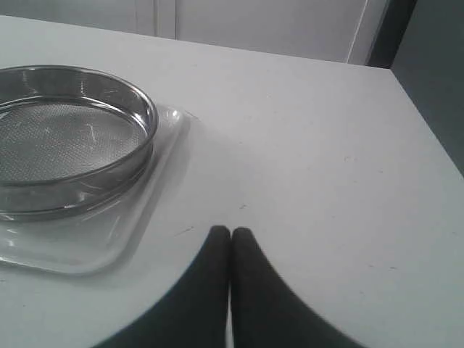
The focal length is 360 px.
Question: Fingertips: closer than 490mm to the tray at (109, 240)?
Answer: Yep

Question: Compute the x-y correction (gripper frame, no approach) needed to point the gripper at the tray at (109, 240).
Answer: Left by 100mm; down by 97mm

